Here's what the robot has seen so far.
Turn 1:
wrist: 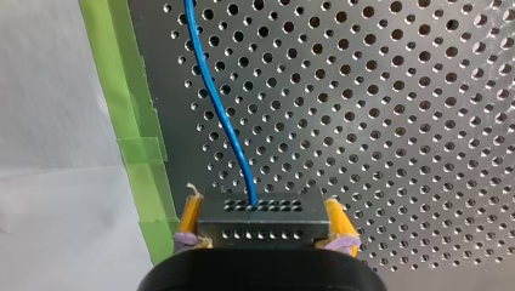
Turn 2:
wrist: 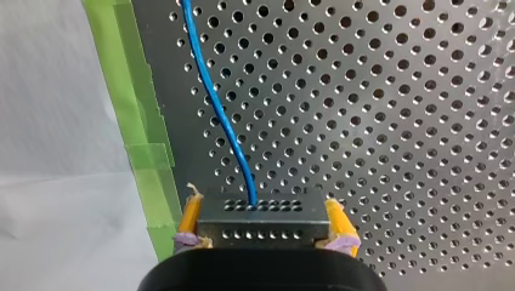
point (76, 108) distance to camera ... 325 mm
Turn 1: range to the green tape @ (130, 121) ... 322 mm
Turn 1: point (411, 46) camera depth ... 283 mm
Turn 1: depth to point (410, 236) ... 351 mm
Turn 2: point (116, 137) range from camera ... 332 mm
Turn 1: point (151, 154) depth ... 334 mm
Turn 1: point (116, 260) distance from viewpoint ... 390 mm
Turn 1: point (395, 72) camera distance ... 288 mm
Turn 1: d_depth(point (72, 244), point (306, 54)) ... 98 mm
